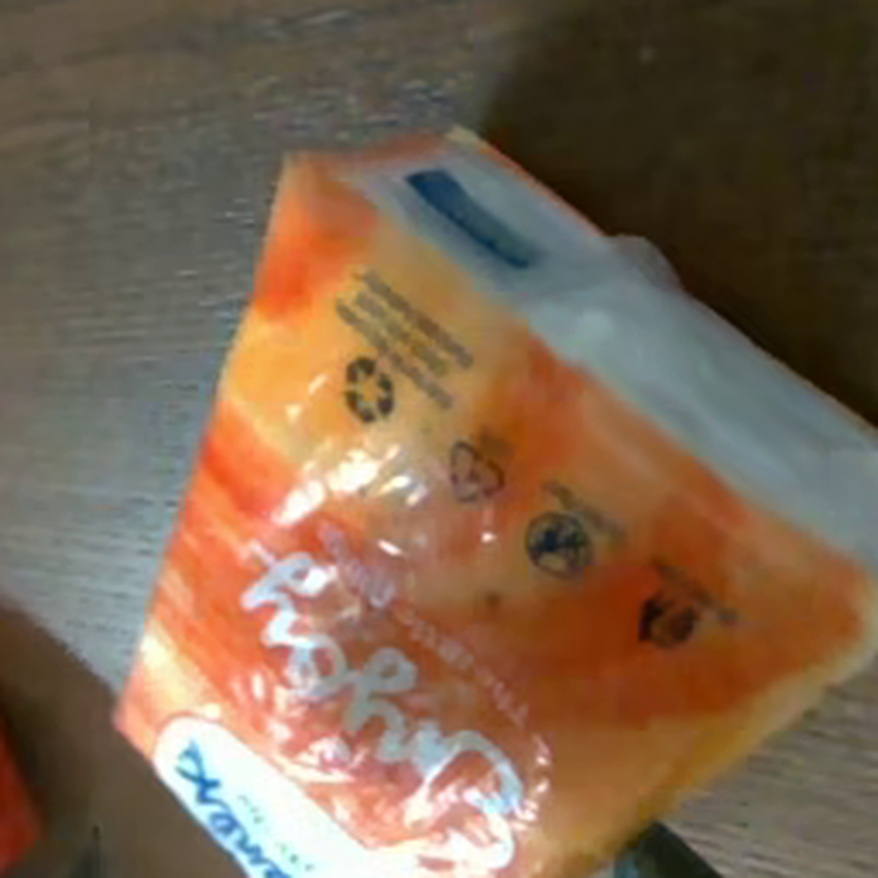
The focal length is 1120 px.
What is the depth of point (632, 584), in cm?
7.4
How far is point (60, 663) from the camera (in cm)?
18.9
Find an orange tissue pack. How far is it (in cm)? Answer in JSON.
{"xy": [543, 553], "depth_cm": 7.5}
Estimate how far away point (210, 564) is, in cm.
9.3
